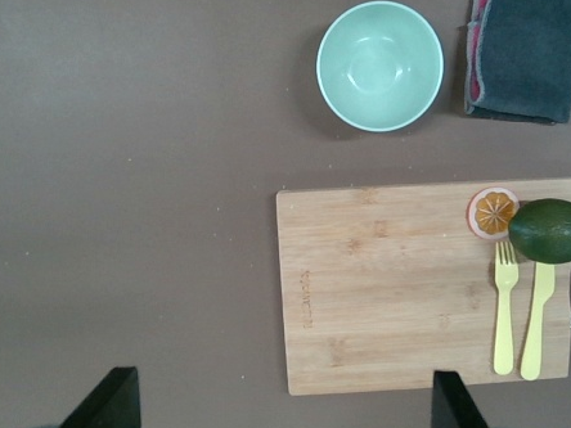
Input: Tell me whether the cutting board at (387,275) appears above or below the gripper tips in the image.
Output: above
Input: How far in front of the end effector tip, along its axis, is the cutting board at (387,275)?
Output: 14.9 inches
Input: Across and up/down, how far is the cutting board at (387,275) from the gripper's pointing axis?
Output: right by 3.3 inches; down by 2.6 inches
